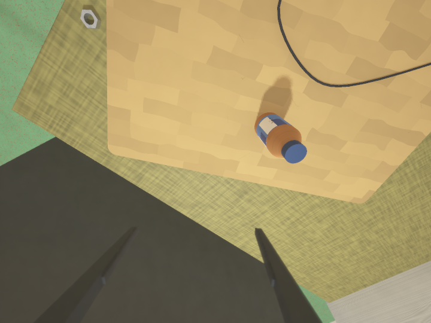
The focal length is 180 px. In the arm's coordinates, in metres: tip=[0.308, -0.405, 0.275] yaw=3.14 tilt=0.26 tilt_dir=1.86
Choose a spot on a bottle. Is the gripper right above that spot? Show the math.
Bottle: pixel (280, 137)
Spot straight below the gripper: (199, 113)
Error right in the picture ≈ 0.116 m
Error up in the picture ≈ -0.012 m
Picture right, in the arm's axes = (cos(yaw), sin(yaw)) = (cos(3.14), sin(3.14)) = (-1.000, 0.002)
Picture up, in the arm's axes = (-sin(yaw), cos(yaw)) = (-0.002, -1.000)
Move = error right × picture right + error up × picture up = 0.116 × (-1.000, 0.002) + (-0.012) × (-0.002, -1.000) = (-0.116, 0.012) m
Goal = tip + move = (0.308, -0.405) + (-0.116, 0.012) = (0.192, -0.393) m
Length of the move = √((-0.116)² + 0.012²) = 0.117 m
Lined up (within 0.02 m)? 0.117 ≥ 0.02, so no
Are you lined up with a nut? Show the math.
Nut: pixel (86, 21)
Spot straight below the gripper: (199, 113)
Error right in the picture ≈ -0.150 m
Error up in the picture ≈ 0.127 m
Picture right, in the arm's axes = (cos(yaw), sin(yaw)) = (cos(3.14), sin(3.14)) = (-1.000, 0.002)
Picture up, in the arm's axes = (-sin(yaw), cos(yaw)) = (-0.002, -1.000)
Move = error right × picture right + error up × picture up = -0.150 × (-1.000, 0.002) + 0.127 × (-0.002, -1.000) = (0.150, -0.127) m
Goal = tip + move = (0.308, -0.405) + (0.150, -0.127) = (0.458, -0.532) m
Length of the move = √(0.150² + (-0.127)²) = 0.197 m
Lined up (within 0.02 m)? 0.197 ≥ 0.02, so no
